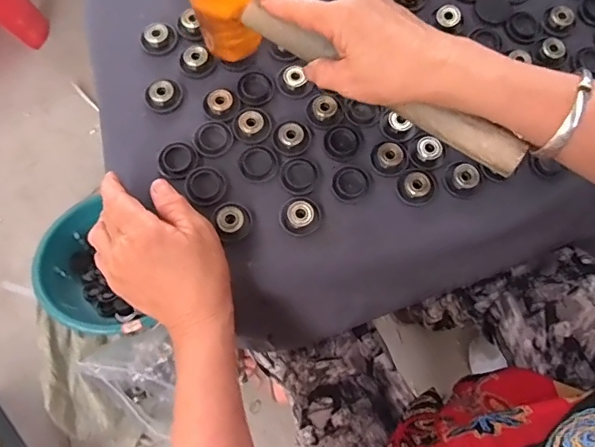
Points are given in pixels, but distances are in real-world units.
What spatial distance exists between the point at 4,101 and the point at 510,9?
37.33 inches

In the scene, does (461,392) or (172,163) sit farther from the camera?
(461,392)

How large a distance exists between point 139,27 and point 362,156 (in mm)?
244

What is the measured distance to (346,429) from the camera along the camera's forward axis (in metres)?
0.470

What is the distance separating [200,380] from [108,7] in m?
0.354

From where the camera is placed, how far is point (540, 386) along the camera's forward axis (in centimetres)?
50.5

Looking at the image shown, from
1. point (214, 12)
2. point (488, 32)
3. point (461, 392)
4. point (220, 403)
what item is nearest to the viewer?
point (220, 403)

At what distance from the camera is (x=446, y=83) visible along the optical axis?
0.324 metres

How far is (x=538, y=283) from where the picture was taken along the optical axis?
49.7cm

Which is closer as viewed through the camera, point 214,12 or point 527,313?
point 214,12

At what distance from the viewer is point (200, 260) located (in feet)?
1.205

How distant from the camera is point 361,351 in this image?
1.636ft

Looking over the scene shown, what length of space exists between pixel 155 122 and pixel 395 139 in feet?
0.699

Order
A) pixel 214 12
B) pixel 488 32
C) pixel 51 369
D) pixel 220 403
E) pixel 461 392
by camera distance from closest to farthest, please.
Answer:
pixel 220 403
pixel 214 12
pixel 488 32
pixel 461 392
pixel 51 369

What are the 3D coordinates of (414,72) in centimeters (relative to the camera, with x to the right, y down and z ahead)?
(7.6, -9.8, 32.8)

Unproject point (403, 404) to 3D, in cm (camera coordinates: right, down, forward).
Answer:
(10.7, 18.3, 51.7)

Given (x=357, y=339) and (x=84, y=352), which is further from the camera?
(x=84, y=352)

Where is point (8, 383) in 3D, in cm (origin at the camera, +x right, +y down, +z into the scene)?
(-48.2, 26.5, 84.9)

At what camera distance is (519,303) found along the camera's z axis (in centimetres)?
51.9

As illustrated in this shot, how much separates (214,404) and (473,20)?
1.352ft

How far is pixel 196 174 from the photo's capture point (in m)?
0.426

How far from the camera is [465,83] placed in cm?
32.1

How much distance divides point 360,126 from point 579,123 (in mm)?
179
